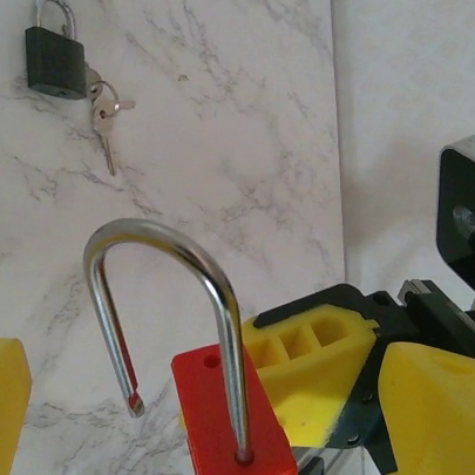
The small black padlock at column 56, row 68 would fall on which page of a book spread, right or left, if the image is printed mirrored? Answer: right
To place a cup beside the red padlock at column 242, row 457 on the side away from the small black padlock at column 56, row 68, should it go right or left of the red padlock at column 242, row 457 in the image? Answer: right
If the rule is 'grab the small black padlock at column 56, row 68 unless it is farther from the camera than the red padlock at column 242, row 457', should the small black padlock at column 56, row 68 be grabbed? Answer: no
If they were exactly equal in size, which would fill more of the frame: the red padlock at column 242, row 457 or the small black padlock at column 56, row 68? Answer: the red padlock
